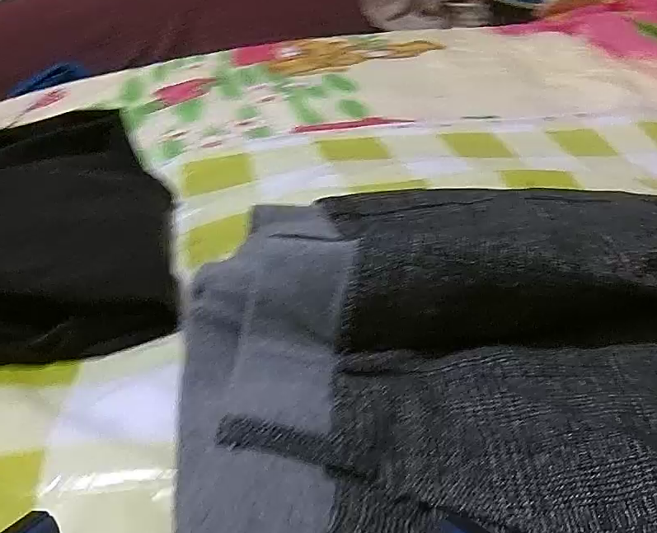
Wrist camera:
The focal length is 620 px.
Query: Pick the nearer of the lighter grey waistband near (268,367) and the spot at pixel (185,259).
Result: lighter grey waistband near (268,367)
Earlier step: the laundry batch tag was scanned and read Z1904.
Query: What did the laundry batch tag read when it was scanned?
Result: Z1904
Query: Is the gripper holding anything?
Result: No, the gripper doesn't appear to be holding anything; only small dark tips show at the bottom edge.
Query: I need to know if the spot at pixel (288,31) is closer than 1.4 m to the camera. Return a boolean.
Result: False
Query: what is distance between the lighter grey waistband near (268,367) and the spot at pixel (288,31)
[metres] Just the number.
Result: 1.931
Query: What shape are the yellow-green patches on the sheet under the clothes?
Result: Roughly square
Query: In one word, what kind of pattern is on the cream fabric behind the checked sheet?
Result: Floral
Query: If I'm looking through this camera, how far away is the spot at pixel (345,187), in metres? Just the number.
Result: 0.430
